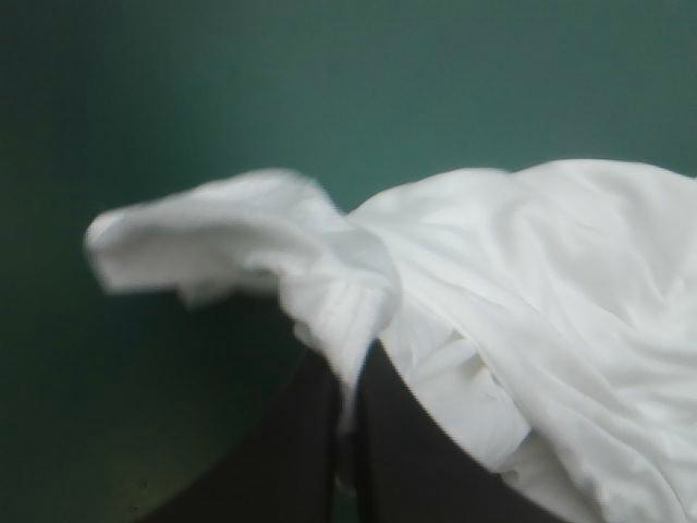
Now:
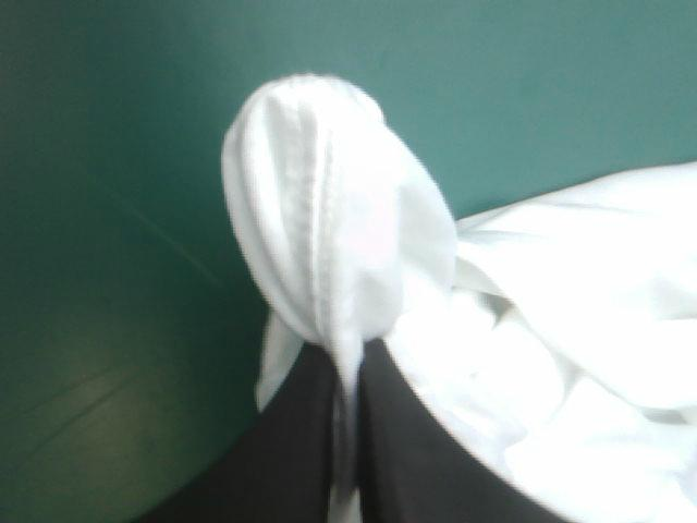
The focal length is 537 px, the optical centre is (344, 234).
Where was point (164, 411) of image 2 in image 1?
[128, 333]
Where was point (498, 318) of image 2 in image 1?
[346, 218]
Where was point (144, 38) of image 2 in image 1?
[82, 81]
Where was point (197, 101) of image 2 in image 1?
[121, 114]
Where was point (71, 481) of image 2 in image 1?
[67, 397]
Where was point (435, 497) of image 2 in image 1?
on the gripper
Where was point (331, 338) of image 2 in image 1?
moved
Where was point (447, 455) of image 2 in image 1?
on the gripper
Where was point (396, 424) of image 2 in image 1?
on the gripper
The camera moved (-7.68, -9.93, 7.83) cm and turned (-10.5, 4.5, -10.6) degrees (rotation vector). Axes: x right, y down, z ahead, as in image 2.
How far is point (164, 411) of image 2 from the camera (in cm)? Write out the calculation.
Match in image 1: (128, 333)
Lens distortion: small
Corrected for the turn = (128, 333) rotated by (10.5, -4.5, 10.6) degrees = (74, 190)
Disparity in y = 190 - 411 = -221 px
Pixels from centre = 190 - 234 = -44 px
Depth = (focal length · move down - pixels from centre · move ahead) / disparity = (537 · (-9.93) - (-44) · 7.83) / (-221) = (-5332.41 - (-344.52)) / (-221) = -4987.89 / (-221) = 22.6 cm
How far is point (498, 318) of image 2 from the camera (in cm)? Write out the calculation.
Match in image 1: (346, 218)
Lens distortion: small
Corrected for the turn = (346, 218) rotated by (10.5, -4.5, 10.6) degrees = (316, 115)
Disparity in y = 115 - 318 = -203 px
Pixels from centre = 115 - 234 = -119 px
Depth = (focal length · move down - pixels from centre · move ahead) / disparity = (537 · (-9.93) - (-119) · 7.83) / (-203) = (-5332.41 - (-931.77)) / (-203) = -4400.64 / (-203) = 21.7 cm
